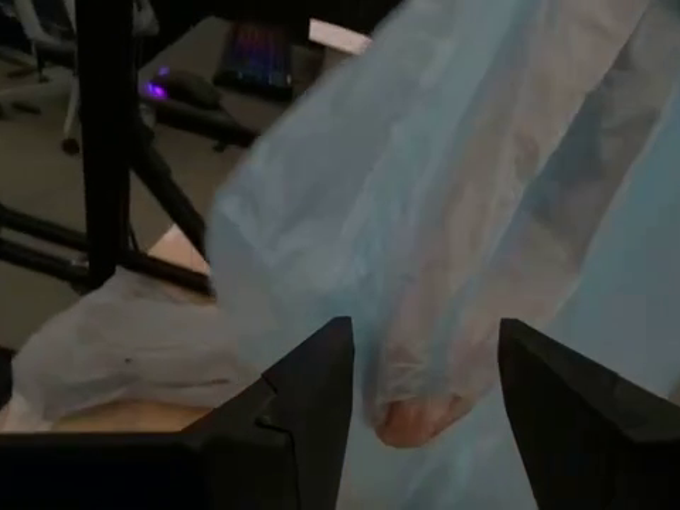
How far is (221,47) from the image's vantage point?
43.74 inches

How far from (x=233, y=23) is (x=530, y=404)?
1406mm

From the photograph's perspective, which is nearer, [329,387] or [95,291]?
[329,387]

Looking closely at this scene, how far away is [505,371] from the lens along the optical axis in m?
0.10

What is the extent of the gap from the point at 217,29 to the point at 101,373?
3.353 ft

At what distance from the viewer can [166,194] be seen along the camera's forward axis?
0.52 metres

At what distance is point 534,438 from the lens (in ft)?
0.26

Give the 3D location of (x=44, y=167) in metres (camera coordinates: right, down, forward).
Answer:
(-1.275, -0.378, 2.095)

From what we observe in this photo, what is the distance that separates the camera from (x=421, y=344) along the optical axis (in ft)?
0.38

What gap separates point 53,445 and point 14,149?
8.464 ft

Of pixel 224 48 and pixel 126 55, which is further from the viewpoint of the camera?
pixel 224 48

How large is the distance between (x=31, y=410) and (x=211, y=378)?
0.17 meters

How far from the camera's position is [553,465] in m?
0.07

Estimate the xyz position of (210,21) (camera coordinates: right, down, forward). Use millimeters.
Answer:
(-341, -619, 1250)

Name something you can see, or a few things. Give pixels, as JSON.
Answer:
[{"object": "blue bag", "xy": [516, 213]}]

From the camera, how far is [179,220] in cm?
53.6

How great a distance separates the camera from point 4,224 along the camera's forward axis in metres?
0.63

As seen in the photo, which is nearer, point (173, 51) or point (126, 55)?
point (126, 55)
